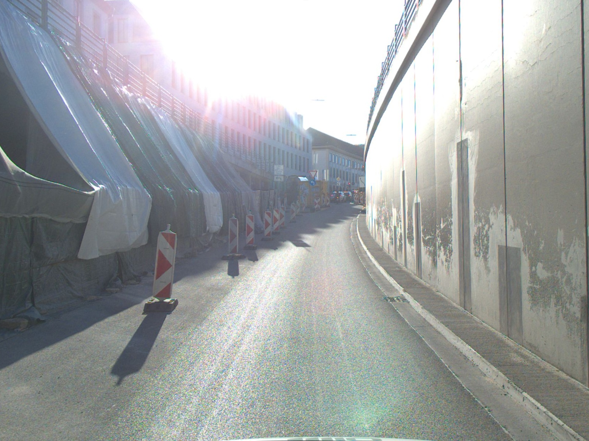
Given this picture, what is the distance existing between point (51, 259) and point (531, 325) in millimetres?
6945

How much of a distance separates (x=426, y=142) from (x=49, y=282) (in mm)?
7412

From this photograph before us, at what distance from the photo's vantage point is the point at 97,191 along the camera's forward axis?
34.6ft

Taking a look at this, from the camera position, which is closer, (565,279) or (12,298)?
(565,279)

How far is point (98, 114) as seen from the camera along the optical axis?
13.8 metres

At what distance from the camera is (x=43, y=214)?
349 inches

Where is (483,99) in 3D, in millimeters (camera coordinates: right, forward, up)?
(2524, 7887, 1547)

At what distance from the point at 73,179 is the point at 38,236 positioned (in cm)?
214

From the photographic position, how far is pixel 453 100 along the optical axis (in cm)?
955

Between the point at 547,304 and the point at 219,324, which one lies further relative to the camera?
the point at 219,324

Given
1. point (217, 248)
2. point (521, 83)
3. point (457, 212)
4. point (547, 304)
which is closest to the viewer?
point (547, 304)

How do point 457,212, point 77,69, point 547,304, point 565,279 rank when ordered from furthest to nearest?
point 77,69 → point 457,212 → point 547,304 → point 565,279

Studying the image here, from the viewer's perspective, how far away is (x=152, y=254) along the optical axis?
14.9 meters

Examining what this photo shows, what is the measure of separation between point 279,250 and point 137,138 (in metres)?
6.70

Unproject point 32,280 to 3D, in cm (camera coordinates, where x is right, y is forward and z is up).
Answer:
(-380, 871, -83)

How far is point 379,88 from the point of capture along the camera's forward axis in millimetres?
22645

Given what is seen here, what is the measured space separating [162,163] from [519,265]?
41.8 feet

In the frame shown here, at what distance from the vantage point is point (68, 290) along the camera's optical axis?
32.8ft

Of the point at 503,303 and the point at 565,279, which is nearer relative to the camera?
the point at 565,279

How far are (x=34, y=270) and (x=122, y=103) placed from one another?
9297 mm

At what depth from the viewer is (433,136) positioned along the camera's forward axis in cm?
1126

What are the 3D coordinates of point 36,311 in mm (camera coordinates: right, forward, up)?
(-3653, 8479, -1229)

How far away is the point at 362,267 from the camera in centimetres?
1603
